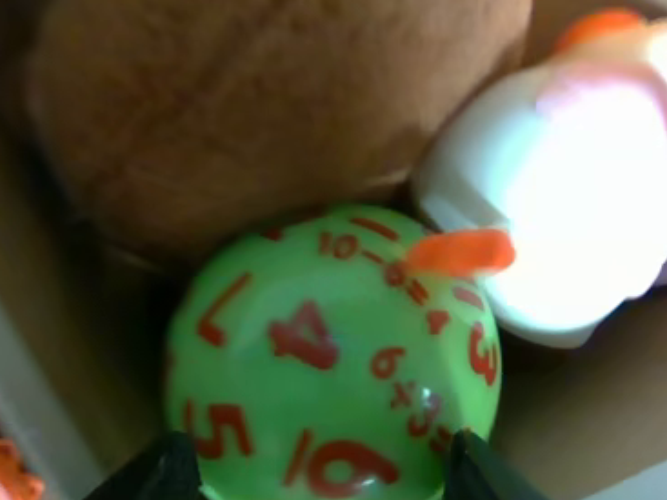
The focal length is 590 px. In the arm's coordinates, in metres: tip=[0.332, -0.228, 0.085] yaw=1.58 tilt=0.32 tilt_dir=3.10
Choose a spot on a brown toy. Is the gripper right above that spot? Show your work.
Brown toy: at (260, 60)
Going straight down, the gripper lands at: (301, 464)
Gap right in the picture ≈ -0.007 m
Gap up in the picture ≈ 0.065 m
Picture right, in the arm's axes = (cos(yaw), sin(yaw)) = (cos(1.58), sin(1.58)) = (-0.009, 1.000)
Picture up, in the arm's axes = (-sin(yaw), cos(yaw)) = (-1.000, -0.009)
Move = gap right × picture right + gap up × picture up = -0.007 × (-0.009, 1.000) + 0.065 × (-1.000, -0.009) = (-0.065, -0.008) m
Goal = tip + move = (0.332, -0.228) + (-0.065, -0.008) = (0.267, -0.236) m
Distance to move = √((-0.065)² + (-0.008)²) = 0.065 m
Lined up (within 0.02 m)? 0.065 ≥ 0.02, so no
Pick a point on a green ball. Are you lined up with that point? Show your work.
Green ball: at (333, 362)
Going straight down, the gripper lands at: (301, 464)
Gap right in the picture ≈ 0.005 m
Gap up in the picture ≈ 0.017 m
Picture right, in the arm's axes = (cos(yaw), sin(yaw)) = (cos(1.58), sin(1.58)) = (-0.009, 1.000)
Picture up, in the arm's axes = (-sin(yaw), cos(yaw)) = (-1.000, -0.009)
Move = gap right × picture right + gap up × picture up = 0.005 × (-0.009, 1.000) + 0.017 × (-1.000, -0.009) = (-0.017, 0.005) m
Goal = tip + move = (0.332, -0.228) + (-0.017, 0.005) = (0.315, -0.223) m
Distance to move = √((-0.017)² + 0.005²) = 0.018 m
Lined up (within 0.02 m)? 0.018 < 0.02, so yes
